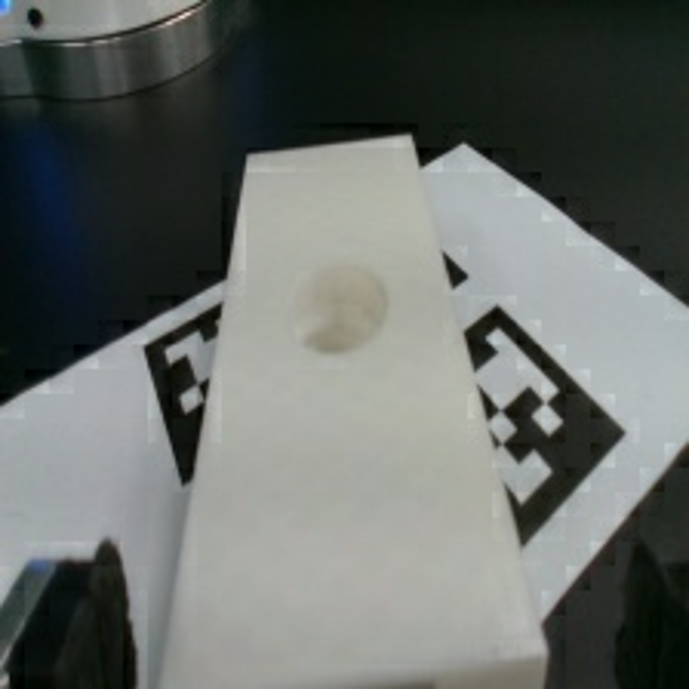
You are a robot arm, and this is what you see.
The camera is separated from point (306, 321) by 12.7 cm.
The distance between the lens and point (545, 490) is 12.9 cm.
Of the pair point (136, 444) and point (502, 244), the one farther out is point (502, 244).
